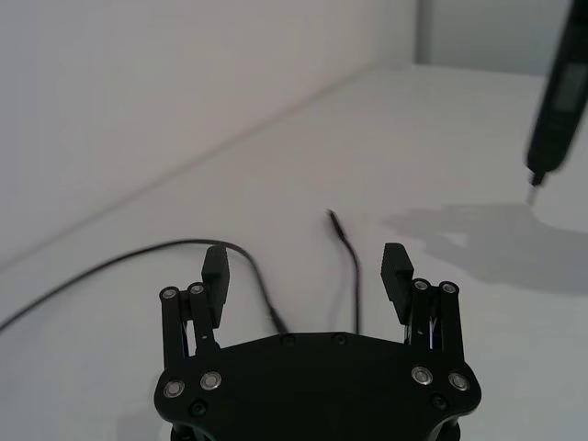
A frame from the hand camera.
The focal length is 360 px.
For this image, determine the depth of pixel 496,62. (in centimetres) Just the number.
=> 68.8
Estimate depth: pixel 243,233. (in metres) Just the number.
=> 0.334
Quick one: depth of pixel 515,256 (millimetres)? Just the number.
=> 287
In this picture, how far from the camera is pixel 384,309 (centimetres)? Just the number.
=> 25.1
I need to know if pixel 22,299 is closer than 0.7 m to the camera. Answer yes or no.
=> Yes
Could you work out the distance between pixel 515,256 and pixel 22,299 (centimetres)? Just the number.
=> 40.0
